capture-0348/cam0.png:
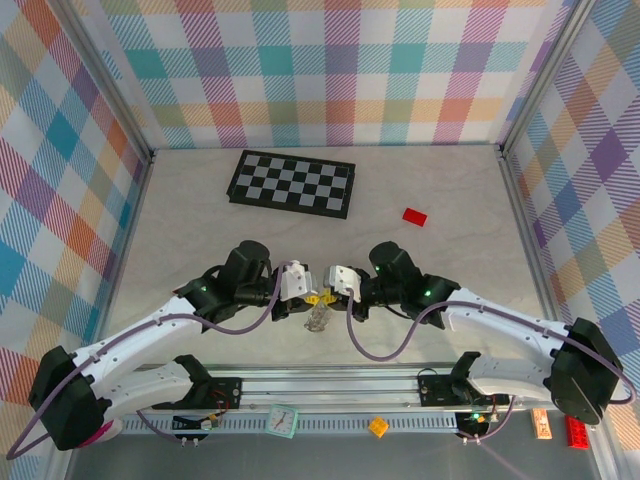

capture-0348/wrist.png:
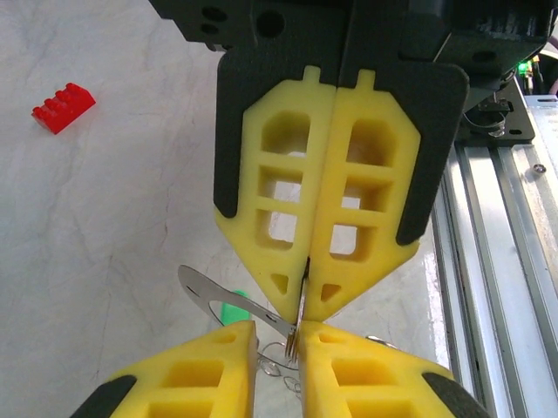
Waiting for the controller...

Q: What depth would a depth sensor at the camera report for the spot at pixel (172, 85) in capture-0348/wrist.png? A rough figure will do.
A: about 0.43 m
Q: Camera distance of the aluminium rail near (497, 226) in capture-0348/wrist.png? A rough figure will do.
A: about 0.28 m
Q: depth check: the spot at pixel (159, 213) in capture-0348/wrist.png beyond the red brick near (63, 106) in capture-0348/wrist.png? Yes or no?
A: no
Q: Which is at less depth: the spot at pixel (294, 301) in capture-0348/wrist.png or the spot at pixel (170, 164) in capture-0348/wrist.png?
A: the spot at pixel (294, 301) in capture-0348/wrist.png
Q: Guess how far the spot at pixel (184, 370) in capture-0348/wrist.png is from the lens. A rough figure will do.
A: about 0.07 m
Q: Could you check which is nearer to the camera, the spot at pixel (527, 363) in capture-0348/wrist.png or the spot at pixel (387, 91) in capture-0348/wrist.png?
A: the spot at pixel (387, 91) in capture-0348/wrist.png
